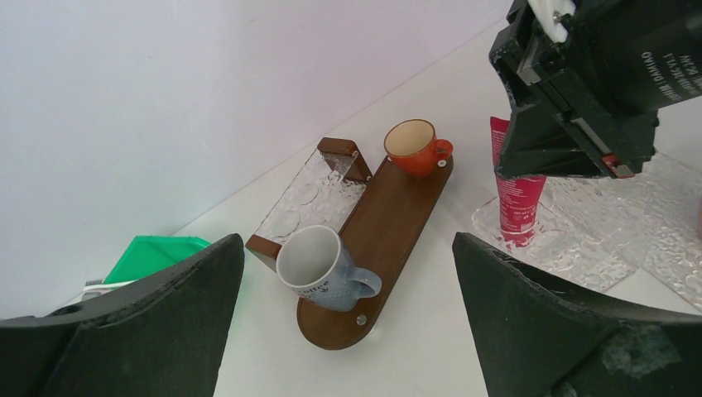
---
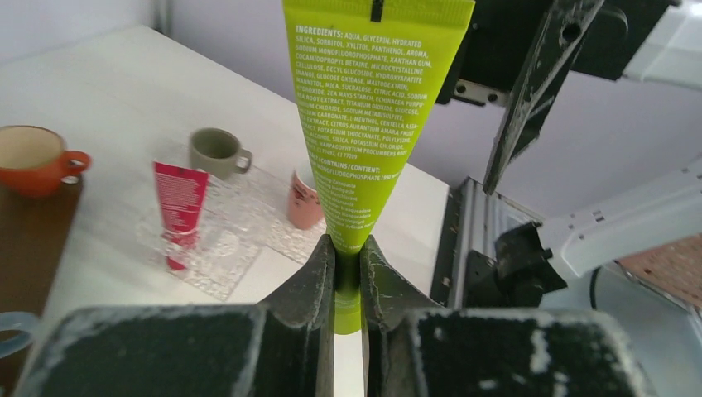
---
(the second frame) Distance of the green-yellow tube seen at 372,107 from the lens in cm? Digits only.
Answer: 9.5
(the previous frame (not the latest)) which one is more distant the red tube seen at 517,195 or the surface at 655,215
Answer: surface at 655,215
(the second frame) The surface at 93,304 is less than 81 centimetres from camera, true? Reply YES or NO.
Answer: YES.
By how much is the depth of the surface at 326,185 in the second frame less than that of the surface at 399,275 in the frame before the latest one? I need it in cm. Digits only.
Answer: 29.1
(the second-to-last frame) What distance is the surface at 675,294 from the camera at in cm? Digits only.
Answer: 30.3
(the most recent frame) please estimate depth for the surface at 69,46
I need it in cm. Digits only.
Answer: 58.2
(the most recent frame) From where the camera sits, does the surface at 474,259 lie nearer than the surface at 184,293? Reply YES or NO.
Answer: NO.
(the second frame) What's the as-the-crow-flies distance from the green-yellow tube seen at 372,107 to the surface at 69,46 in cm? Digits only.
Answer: 71.7
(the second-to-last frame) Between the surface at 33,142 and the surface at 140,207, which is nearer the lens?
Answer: surface at 33,142
